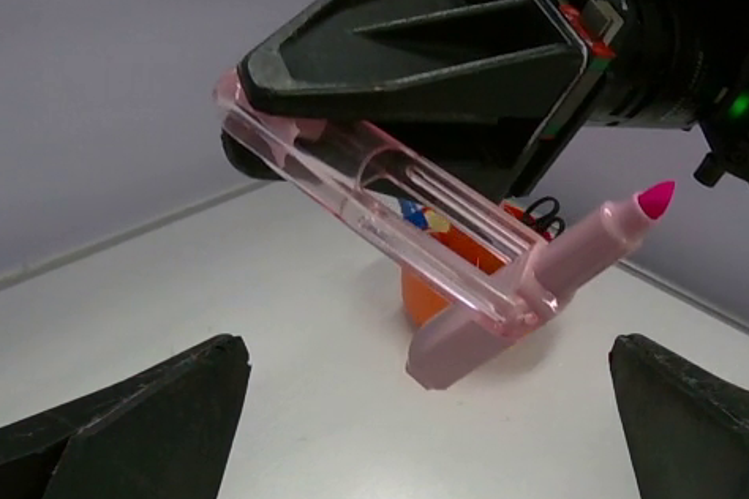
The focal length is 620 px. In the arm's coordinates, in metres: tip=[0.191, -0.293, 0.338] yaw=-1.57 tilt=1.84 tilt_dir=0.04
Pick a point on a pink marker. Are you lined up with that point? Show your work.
Pink marker: pixel (452, 345)
Where the gripper would land, going straight down: (427, 346)
Error right in the image ≈ 0.005 m
Error up in the image ≈ -0.012 m
Image right, in the arm's axes = (cos(yaw), sin(yaw)) = (cos(-1.57), sin(-1.57)) = (0.001, -1.000)
Image up, in the arm's axes = (-sin(yaw), cos(yaw)) = (1.000, 0.001)
Move = error right × image right + error up × image up = 0.005 × (0.001, -1.000) + (-0.012) × (1.000, 0.001) = (-0.012, -0.005) m
Goal = tip + move = (0.191, -0.293) + (-0.012, -0.005) = (0.179, -0.298) m
Length of the move = √((-0.012)² + (-0.005)²) = 0.013 m
Lined up (within 0.02 m)? 0.013 < 0.02, so yes
